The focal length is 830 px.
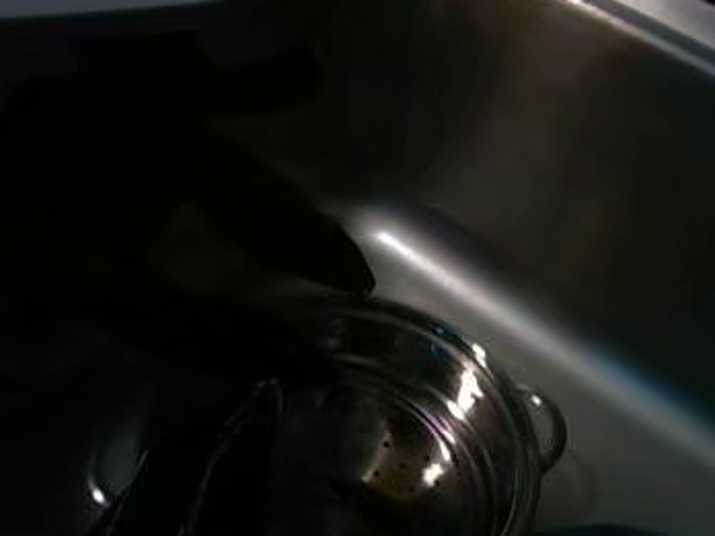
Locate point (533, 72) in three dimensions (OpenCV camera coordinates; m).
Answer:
(0.084, -0.094, 0.391)

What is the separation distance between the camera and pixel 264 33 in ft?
0.407

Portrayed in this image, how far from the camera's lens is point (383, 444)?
0.375 meters

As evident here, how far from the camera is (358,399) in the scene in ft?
1.271

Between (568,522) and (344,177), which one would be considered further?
(344,177)

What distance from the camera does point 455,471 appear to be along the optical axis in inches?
14.14

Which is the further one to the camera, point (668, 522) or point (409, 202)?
point (409, 202)

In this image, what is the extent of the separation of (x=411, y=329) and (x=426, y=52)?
14.4 centimetres

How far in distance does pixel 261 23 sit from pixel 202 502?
2.82 inches

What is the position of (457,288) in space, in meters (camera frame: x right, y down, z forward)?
(0.056, 0.011, 0.467)

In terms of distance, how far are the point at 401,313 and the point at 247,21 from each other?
0.276 m

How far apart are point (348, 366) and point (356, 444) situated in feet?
0.124

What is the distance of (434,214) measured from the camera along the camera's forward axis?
472 mm

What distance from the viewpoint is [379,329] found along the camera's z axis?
0.391m

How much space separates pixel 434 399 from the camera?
0.379 metres

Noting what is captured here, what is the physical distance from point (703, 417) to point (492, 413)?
0.397 ft

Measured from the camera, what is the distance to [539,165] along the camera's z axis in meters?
0.411

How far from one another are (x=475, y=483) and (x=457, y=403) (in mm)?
39

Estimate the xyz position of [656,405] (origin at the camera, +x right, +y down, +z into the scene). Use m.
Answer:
(0.153, 0.071, 0.409)

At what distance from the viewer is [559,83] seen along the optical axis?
1.260 feet
